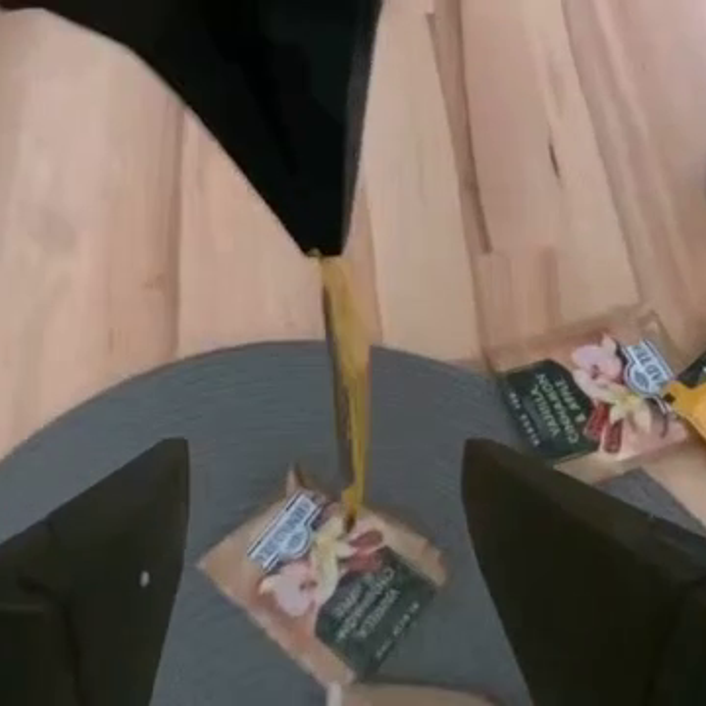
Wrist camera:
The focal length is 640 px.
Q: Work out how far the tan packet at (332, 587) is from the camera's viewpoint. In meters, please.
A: 0.239 meters
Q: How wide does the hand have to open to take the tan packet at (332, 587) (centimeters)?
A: 6.8 centimeters
